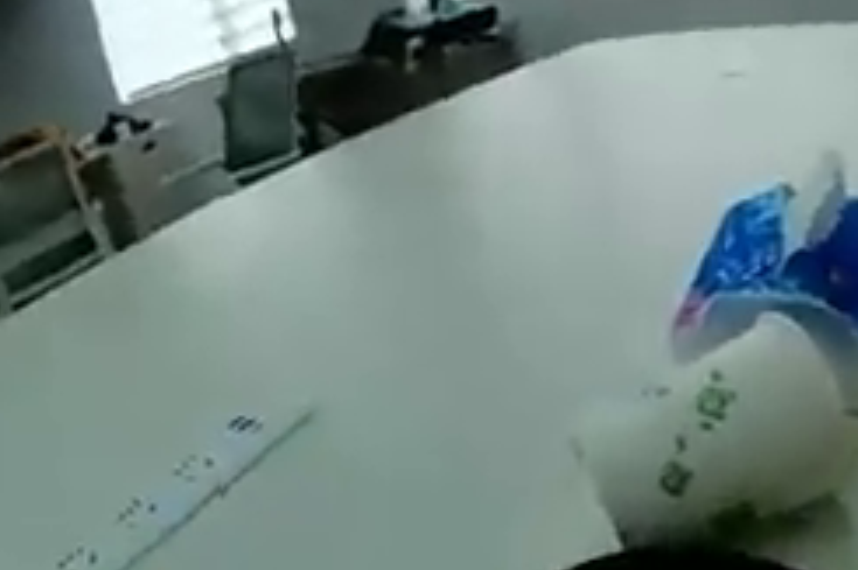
width of the paper cup at pixel (747, 435) in scene: 54 mm
the paper cup at pixel (747, 435) distance from viewpoint: 228 mm
